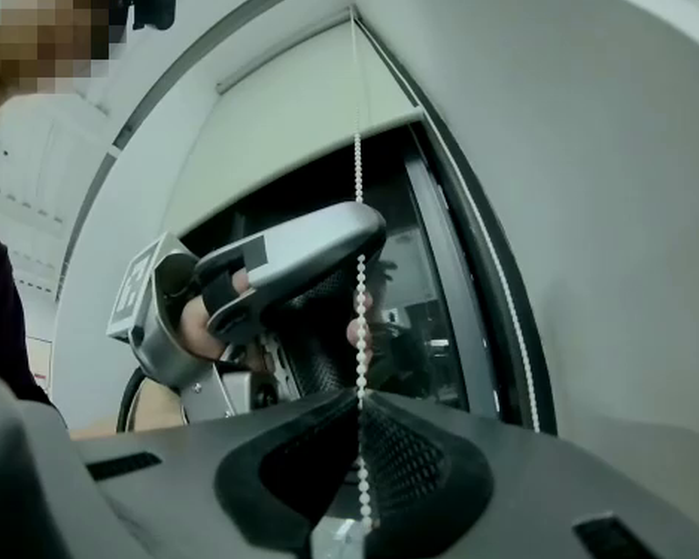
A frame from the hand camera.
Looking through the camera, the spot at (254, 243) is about 4.7 in away.
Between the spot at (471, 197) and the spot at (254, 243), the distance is 9.9 in.
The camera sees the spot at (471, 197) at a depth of 9.7 in.
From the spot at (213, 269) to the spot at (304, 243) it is 2.3 in.
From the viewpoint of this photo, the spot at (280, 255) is 4.6 in away.
